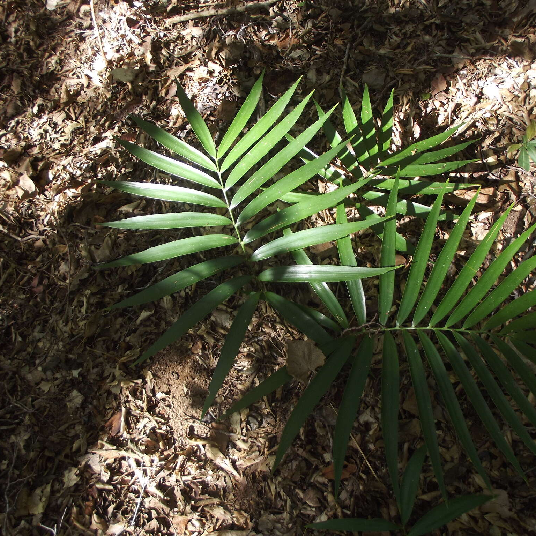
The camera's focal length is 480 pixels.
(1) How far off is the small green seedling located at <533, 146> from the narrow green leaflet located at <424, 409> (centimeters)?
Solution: 41.2
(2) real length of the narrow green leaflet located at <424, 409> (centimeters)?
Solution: 16.6
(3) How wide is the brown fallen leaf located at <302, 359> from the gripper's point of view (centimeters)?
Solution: 4.5
